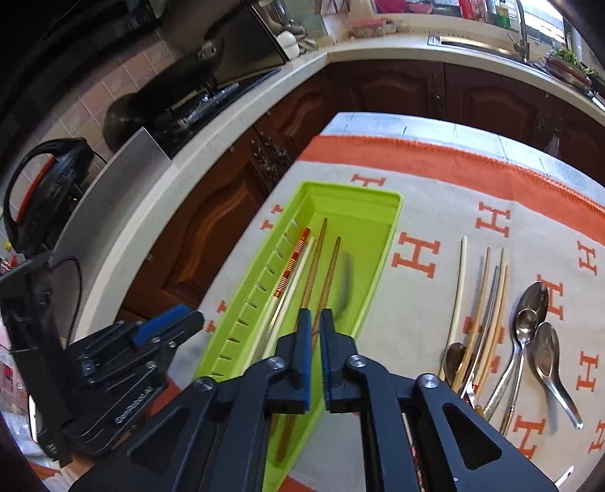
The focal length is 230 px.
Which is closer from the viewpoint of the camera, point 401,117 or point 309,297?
point 309,297

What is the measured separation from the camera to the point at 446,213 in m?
0.237

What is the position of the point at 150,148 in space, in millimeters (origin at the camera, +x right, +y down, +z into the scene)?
(-261, -177, 272)

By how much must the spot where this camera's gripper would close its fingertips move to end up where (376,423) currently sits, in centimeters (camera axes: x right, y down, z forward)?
(1.6, 0.8, -7.9)

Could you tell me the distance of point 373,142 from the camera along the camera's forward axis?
338mm

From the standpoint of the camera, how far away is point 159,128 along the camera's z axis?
47.5cm

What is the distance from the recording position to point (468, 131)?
304 mm

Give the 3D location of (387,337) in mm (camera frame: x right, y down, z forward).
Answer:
(67, 70, 195)

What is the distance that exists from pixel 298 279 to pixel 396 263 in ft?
0.342

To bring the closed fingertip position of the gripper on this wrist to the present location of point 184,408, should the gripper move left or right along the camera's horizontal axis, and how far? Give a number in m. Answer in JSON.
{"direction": "left", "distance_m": 0.041}

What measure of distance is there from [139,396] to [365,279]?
213 millimetres

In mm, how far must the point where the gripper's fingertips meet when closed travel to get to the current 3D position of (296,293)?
113

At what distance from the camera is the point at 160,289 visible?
1.070ft

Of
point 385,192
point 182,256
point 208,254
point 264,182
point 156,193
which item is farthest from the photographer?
point 264,182

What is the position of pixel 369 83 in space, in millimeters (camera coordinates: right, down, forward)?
(175, -546, 552)

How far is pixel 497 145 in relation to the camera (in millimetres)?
271

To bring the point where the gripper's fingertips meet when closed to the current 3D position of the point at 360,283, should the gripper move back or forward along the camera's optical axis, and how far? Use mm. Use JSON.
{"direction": "forward", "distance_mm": 97}

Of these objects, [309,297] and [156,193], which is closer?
[309,297]

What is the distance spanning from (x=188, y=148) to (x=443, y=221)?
41.0cm

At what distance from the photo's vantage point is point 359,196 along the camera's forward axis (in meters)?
0.240

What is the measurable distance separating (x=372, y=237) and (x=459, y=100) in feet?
1.990

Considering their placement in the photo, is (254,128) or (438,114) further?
(438,114)

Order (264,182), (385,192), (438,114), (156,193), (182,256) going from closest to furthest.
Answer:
(385,192)
(156,193)
(182,256)
(264,182)
(438,114)

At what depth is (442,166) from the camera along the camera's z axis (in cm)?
27.3

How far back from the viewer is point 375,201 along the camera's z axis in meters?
0.233

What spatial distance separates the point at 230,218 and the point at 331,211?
24.5cm

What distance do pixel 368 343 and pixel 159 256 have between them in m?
0.325
